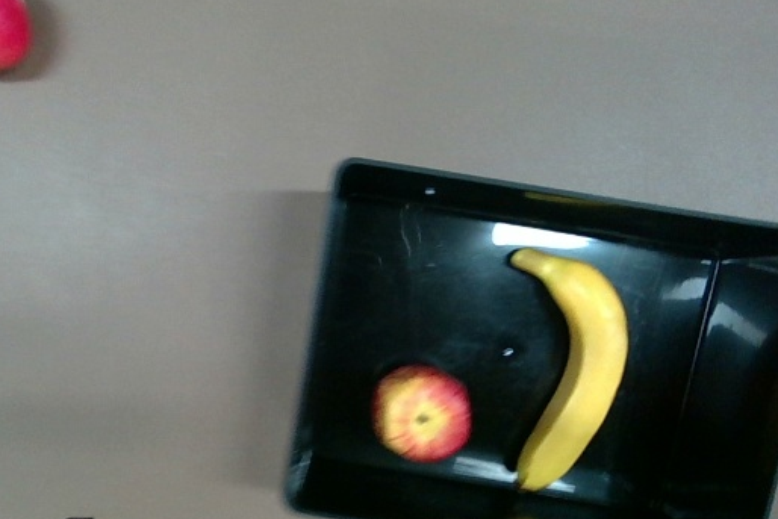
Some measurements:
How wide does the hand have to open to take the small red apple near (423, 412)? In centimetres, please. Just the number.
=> 7.1
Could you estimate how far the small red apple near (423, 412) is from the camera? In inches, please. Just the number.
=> 16.6
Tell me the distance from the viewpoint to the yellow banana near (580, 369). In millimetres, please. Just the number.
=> 439
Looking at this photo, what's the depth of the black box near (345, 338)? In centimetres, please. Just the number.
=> 48.4
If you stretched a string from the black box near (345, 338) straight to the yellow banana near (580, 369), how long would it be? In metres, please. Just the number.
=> 0.181
